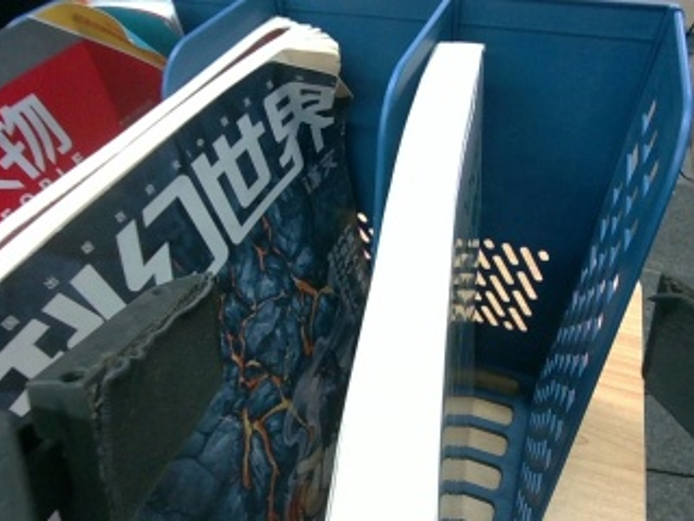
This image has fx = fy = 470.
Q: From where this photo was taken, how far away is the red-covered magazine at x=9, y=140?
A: 20.5 centimeters
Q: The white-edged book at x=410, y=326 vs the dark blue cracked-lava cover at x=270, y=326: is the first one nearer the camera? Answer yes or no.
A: yes
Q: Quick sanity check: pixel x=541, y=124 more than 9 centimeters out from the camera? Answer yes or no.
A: yes
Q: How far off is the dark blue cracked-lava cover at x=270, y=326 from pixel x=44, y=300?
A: 10.3 centimeters
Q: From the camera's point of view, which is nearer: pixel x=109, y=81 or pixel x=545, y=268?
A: pixel x=109, y=81
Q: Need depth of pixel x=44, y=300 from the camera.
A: 12.8 centimeters
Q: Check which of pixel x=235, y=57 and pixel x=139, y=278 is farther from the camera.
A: pixel x=235, y=57
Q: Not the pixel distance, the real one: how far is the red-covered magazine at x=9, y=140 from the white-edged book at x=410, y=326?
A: 19.6 centimeters
